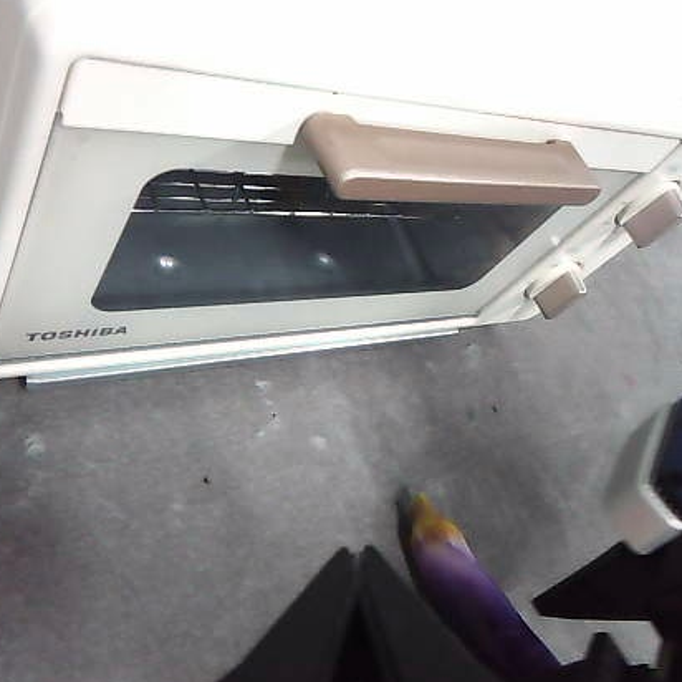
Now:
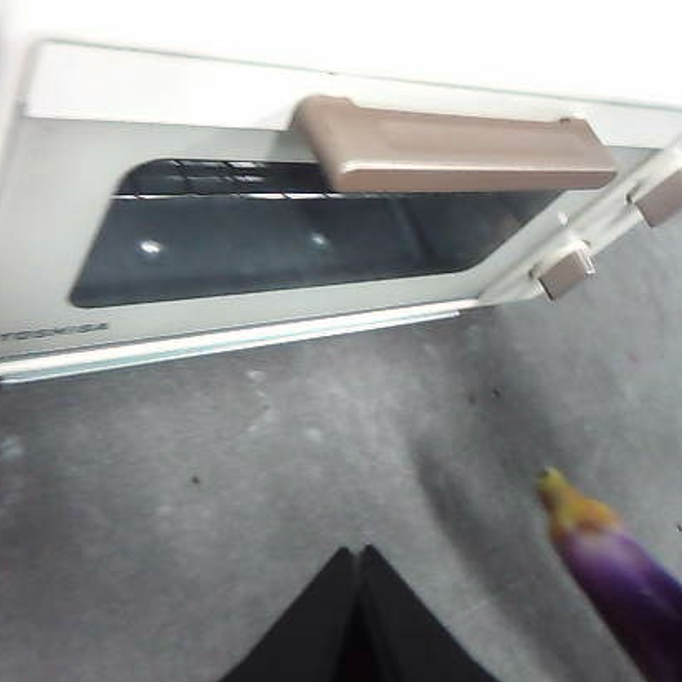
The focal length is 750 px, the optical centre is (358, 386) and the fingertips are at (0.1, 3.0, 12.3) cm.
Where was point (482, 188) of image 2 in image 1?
[474, 199]
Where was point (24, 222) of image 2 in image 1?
[56, 226]
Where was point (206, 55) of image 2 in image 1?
[224, 74]
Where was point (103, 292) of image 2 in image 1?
[123, 298]
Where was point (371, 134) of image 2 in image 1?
[371, 148]
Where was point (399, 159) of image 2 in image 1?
[398, 171]
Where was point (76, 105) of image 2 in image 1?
[109, 116]
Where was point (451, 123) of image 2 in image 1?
[445, 141]
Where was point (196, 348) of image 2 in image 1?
[208, 356]
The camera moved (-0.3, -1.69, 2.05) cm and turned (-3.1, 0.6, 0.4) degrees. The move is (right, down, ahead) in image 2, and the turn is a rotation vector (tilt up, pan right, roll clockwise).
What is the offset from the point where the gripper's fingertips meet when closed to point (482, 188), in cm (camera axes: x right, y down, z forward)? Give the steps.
In image 1: (474, 199)
Lens distortion: small
Corrected for the turn = (474, 199) rotated by (3.1, -0.6, -0.4) degrees = (466, 155)
Disparity in y = 155 − 188 = -33 px
Pixels from centre = 155 − 386 = -231 px
Depth = (focal length × move down − pixels from centre × move ahead) / disparity = (750 × (-1.69) − (-231) × 2.05) / (-33) = (-1267.5 − (-473.55)) / (-33) = -793.95 / (-33) = 24.1 cm
Right of the camera = (x − centre x) × depth / focal length = (482 − 358) × 24.1 / 750 = 4.0 cm
Down from the camera = (y − centre y) × depth / focal length = (188 − 386) × 24.1 / 750 = -6.4 cm
Offset = (right, down, depth) − fingertips = (4.0, -6.4, 24.1) − (0.1, 3.0, 12.3) = (3.9, -9.4, 11.8) cm
Would closing now pinch that exact spot? no
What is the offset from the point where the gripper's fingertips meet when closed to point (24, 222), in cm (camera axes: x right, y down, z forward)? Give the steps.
In image 1: (56, 226)
Lens distortion: small
Corrected for the turn = (56, 226) rotated by (3.1, -0.6, -0.4) degrees = (42, 184)
Disparity in y = 184 − 222 = -38 px
Pixels from centre = 184 − 386 = -202 px
Depth = (focal length × move down − pixels from centre × move ahead) / disparity = (750 × (-1.69) − (-202) × 2.05) / (-38) = (-1267.5 − (-414.1)) / (-38) = -853.4 / (-38) = 22.5 cm
Right of the camera = (x − centre x) × depth / focal length = (24 − 358) × 22.5 / 750 = -10.0 cm
Down from the camera = (y − centre y) × depth / focal length = (222 − 386) × 22.5 / 750 = -4.9 cm
Offset = (right, down, depth) − fingertips = (-10.0, -4.9, 22.5) − (0.1, 3.0, 12.3) = (-10.1, -7.9, 10.2) cm
Would closing now pinch that exact spot? no
